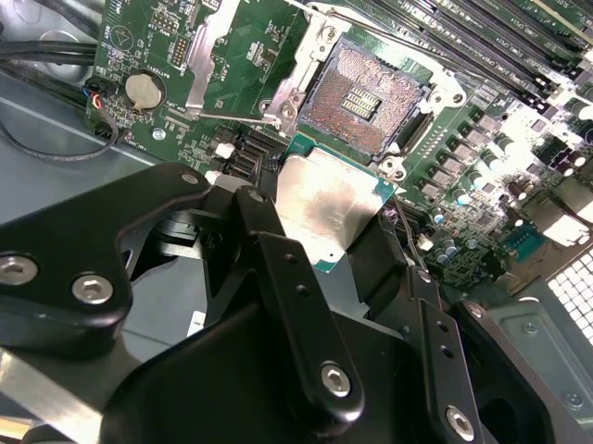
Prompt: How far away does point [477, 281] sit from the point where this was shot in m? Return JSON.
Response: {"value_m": 0.285}

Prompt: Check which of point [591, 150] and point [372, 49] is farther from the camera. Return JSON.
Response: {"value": "point [591, 150]"}

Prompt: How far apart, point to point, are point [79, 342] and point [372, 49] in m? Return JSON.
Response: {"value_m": 0.187}

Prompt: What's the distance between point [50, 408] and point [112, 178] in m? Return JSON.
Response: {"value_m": 0.174}

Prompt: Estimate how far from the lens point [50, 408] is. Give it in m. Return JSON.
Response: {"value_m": 0.058}

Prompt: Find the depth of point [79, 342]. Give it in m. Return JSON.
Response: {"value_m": 0.061}

